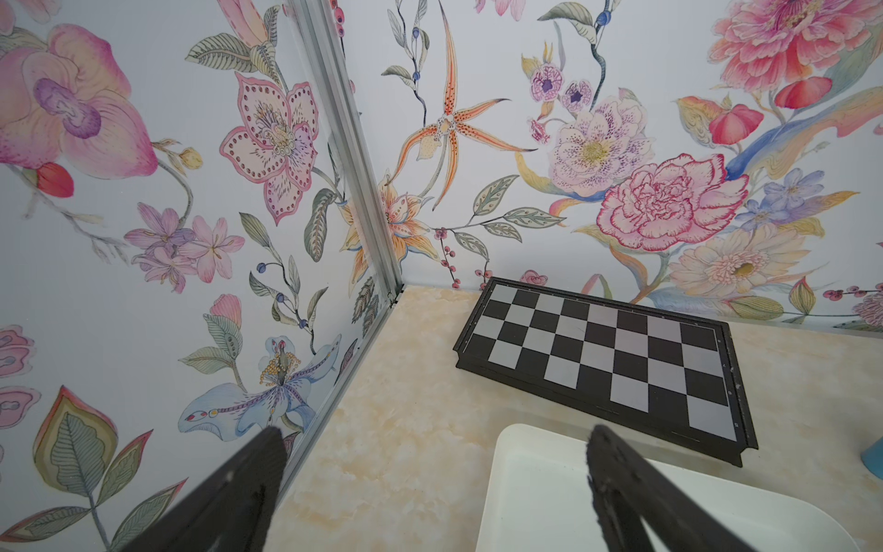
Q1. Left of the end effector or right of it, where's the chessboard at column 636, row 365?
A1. Right

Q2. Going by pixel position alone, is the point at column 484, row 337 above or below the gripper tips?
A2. Above

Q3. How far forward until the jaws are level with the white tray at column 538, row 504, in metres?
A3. 0.11 m

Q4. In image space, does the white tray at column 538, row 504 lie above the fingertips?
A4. No

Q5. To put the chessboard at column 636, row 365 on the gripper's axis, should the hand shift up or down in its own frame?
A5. Down

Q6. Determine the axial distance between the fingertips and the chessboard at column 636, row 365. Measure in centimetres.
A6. 22 cm

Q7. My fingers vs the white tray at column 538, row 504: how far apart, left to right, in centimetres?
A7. Right: 10 cm

